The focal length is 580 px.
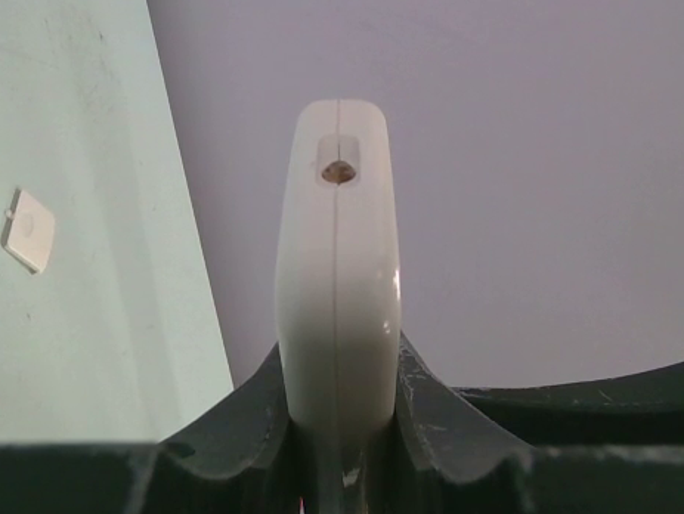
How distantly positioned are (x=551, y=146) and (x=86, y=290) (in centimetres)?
59.6

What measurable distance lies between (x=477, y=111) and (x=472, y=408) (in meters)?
0.72

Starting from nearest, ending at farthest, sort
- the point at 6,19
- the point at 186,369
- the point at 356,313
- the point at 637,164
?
the point at 356,313, the point at 6,19, the point at 186,369, the point at 637,164

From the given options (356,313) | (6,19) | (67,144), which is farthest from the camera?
(67,144)

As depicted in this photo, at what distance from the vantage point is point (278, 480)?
0.09 meters

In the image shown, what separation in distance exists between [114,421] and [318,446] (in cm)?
39.5

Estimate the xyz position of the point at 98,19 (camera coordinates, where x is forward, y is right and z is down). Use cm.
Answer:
(56.2, -23.9, -23.2)

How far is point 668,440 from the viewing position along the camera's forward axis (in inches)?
7.04

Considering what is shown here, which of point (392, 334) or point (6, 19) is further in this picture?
point (6, 19)

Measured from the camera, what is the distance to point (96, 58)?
0.54 meters

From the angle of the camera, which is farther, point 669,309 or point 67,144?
point 669,309

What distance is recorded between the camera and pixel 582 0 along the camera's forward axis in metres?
0.75

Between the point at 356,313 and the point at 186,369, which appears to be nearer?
the point at 356,313

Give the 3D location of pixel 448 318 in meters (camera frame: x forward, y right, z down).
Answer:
(0.781, 0.144, 0.083)

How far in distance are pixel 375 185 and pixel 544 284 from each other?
730 millimetres

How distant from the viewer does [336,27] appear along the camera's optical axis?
77.3cm

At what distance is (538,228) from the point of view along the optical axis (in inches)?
30.13

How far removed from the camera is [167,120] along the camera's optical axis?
71.1 centimetres

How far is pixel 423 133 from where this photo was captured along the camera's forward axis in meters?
0.77

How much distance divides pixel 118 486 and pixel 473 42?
0.81 meters

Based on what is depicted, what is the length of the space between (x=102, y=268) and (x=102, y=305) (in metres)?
0.03

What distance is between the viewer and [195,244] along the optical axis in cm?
72.2

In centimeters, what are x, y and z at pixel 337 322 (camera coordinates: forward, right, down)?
(7.8, -0.1, 0.9)
